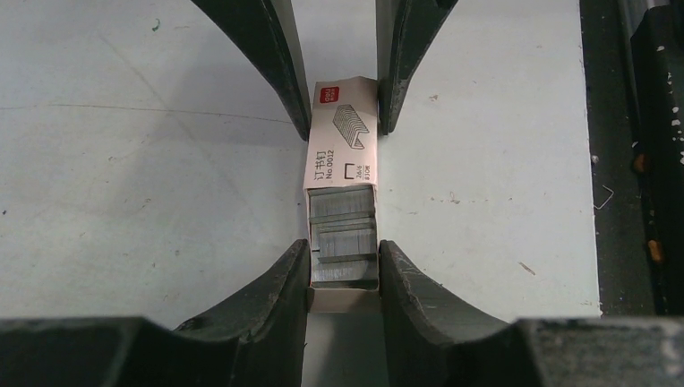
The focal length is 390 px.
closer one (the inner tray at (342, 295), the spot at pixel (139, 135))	the inner tray at (342, 295)
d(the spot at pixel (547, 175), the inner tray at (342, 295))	4.0 in
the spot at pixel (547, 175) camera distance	6.4 in
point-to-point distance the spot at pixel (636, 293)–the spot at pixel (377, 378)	4.4 in
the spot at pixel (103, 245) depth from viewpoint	6.7 in
